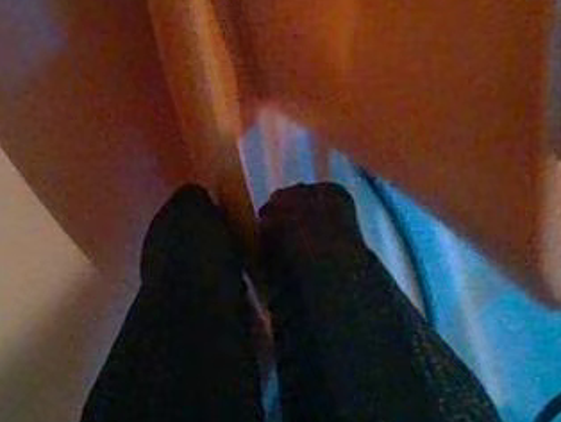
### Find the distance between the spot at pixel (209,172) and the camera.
approx. 92 mm

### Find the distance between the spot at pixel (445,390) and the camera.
approx. 66 mm

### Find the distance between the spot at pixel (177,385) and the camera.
approx. 65 mm

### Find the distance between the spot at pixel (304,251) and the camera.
approx. 79 mm

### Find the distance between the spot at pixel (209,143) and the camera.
approx. 92 mm

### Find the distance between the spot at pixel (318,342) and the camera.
approx. 69 mm

